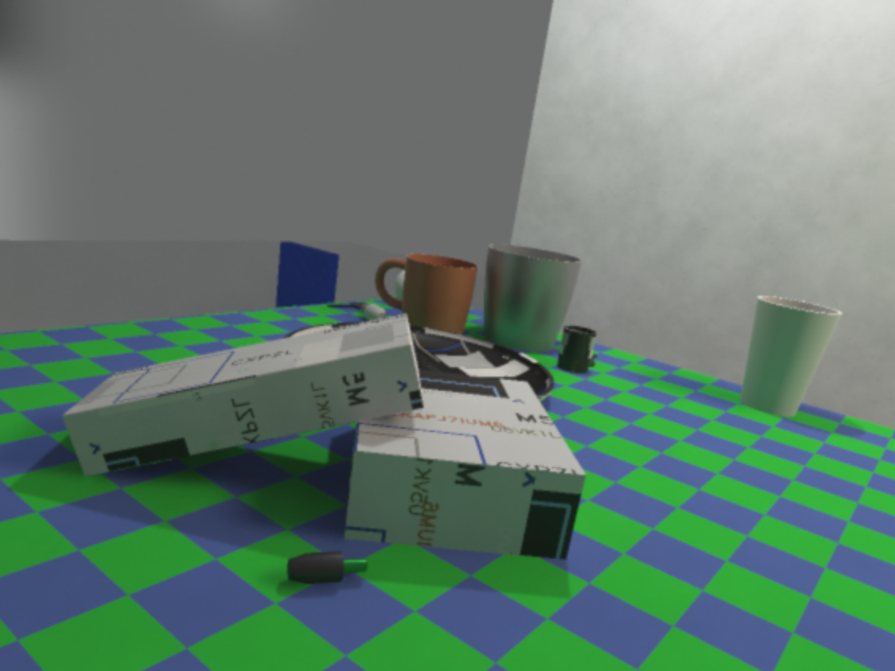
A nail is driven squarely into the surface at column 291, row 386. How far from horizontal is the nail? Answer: 0°
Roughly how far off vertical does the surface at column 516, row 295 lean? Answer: 6°
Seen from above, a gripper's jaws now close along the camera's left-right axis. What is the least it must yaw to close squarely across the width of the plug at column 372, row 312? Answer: 34°
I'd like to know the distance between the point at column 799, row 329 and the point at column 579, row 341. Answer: 17.9cm
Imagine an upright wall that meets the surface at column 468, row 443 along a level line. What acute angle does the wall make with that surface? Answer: 90°
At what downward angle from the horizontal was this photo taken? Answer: 13°
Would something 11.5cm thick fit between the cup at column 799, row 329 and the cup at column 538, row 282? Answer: Yes
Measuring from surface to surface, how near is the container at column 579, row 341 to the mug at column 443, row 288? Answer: 10.4cm
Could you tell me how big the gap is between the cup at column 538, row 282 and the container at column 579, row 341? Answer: 3.3cm
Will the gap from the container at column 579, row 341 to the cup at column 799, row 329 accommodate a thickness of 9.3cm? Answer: Yes
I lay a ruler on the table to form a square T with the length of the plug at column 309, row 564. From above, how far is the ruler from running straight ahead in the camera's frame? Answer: 20°
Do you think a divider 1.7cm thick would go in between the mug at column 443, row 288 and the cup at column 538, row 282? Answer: No
